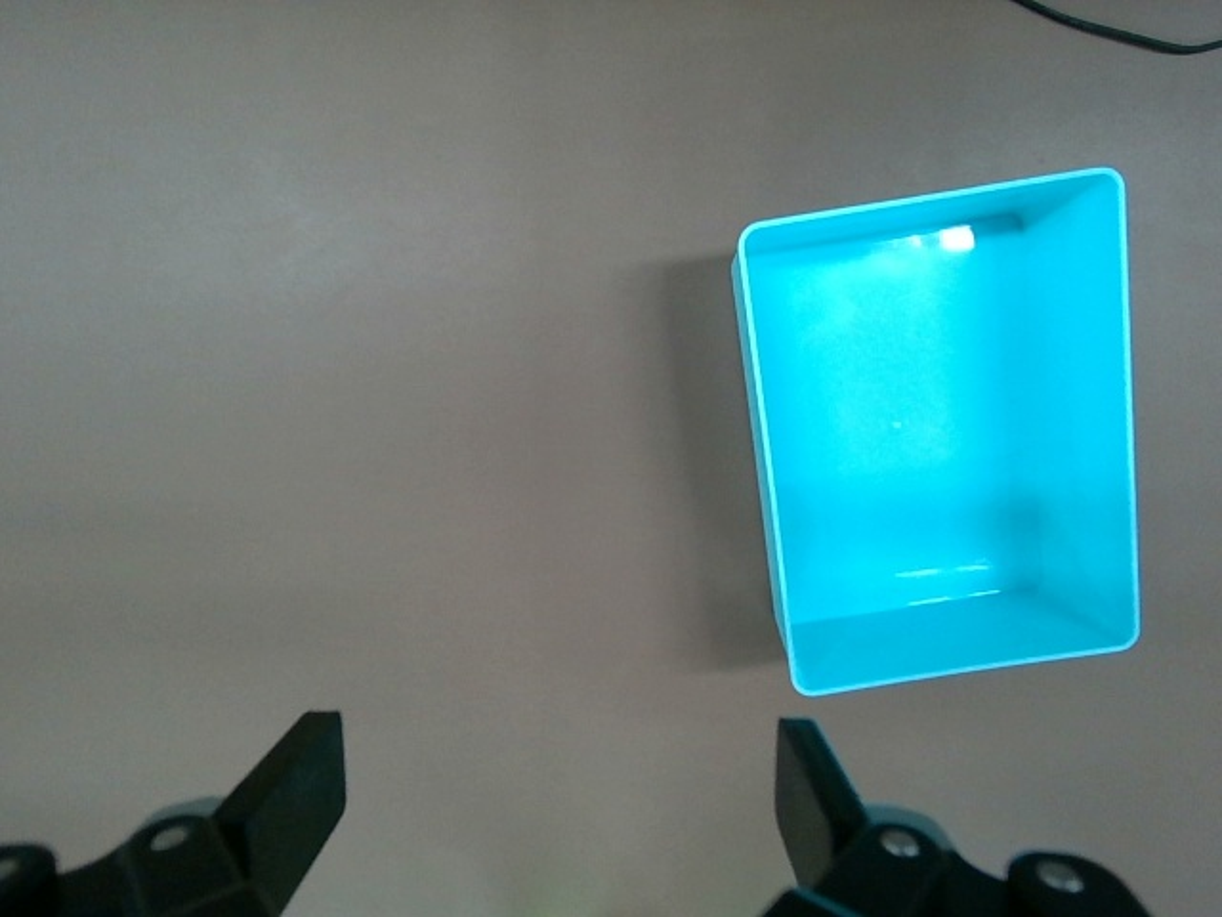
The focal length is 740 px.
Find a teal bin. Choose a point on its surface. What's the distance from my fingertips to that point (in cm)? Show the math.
Where the fingertips would meet: at (567, 730), depth ≈ 16.4 cm
Teal bin: at (936, 339), depth ≈ 56.8 cm
Forward = object depth − fingertip depth = 56.8 − 16.4 = 40.4 cm
Right of the fingertips ≈ 25.8 cm
Down from the fingertips ≈ -15.4 cm
Total distance = √(forward² + right² + down²) = √(40.4² + 25.8² + (-15.4)²) = 50.3 cm
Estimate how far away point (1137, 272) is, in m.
0.561
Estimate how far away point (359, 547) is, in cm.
60.0
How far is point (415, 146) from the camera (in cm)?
54.9
